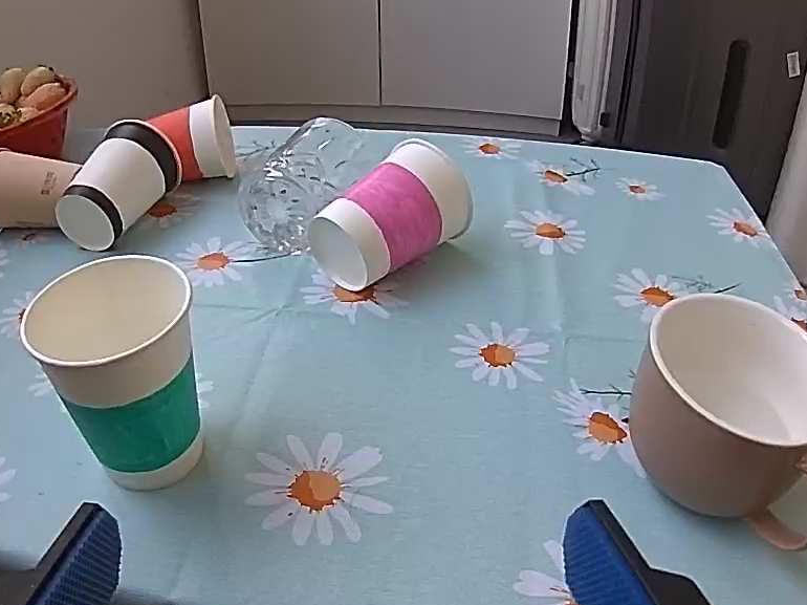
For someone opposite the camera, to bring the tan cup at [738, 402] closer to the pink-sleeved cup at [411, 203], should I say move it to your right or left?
right
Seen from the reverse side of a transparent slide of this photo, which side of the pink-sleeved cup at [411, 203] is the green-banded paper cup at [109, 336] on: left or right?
right
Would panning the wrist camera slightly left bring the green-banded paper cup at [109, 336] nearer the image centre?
yes
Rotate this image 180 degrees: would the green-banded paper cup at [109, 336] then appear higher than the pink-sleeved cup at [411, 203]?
yes
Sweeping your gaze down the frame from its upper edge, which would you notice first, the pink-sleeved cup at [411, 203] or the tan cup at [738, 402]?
the pink-sleeved cup
